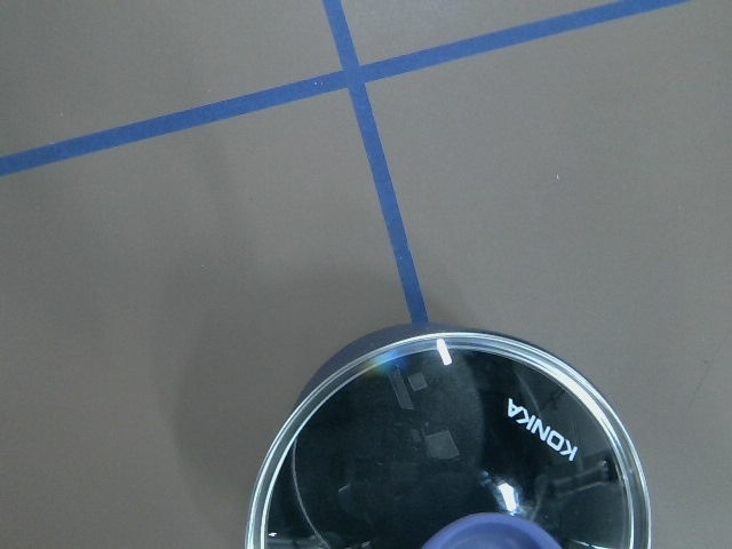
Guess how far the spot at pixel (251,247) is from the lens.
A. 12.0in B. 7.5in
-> A
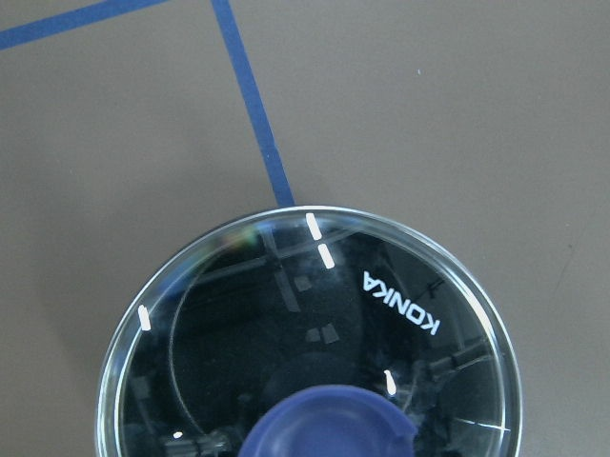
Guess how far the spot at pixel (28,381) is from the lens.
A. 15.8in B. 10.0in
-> B
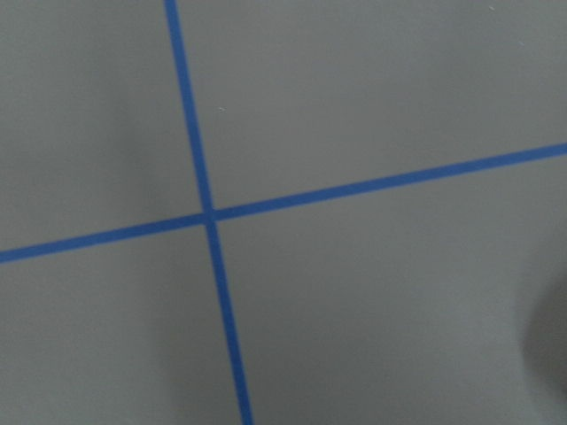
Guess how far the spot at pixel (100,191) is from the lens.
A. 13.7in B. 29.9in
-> A
